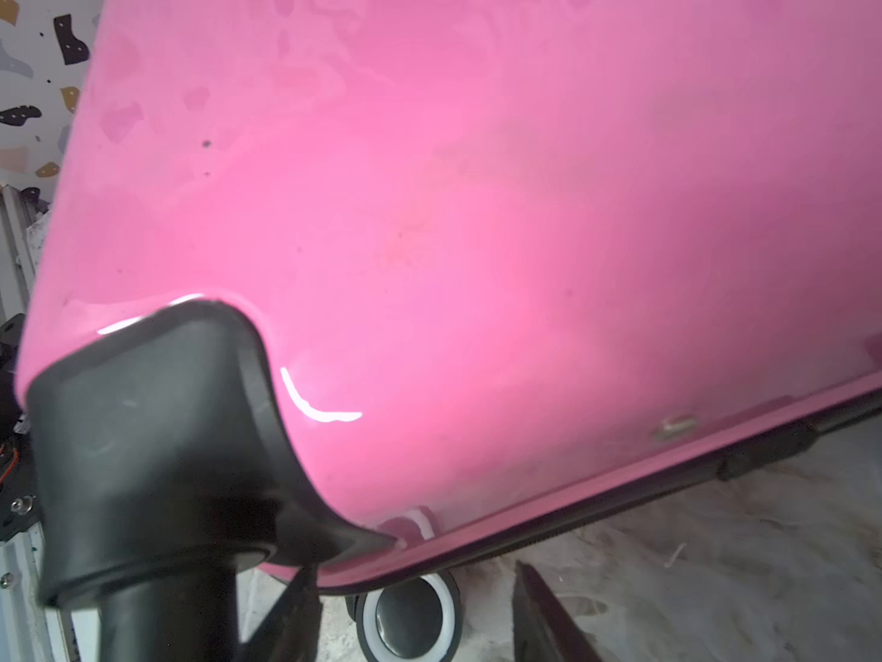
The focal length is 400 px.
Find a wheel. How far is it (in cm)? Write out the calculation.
Pixel: (408, 627)
Opposite edges: (360, 647), (462, 618)
Size in pixels = √((462 − 360)² + (647 − 618)²) = 106 px
True size ≈ 6.1 cm
Distance = focal length × true size / size in pixels = 400 × 6.1 / 106 = 23.0 cm
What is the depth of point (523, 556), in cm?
24.3
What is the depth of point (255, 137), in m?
0.095
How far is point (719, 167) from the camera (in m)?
0.080
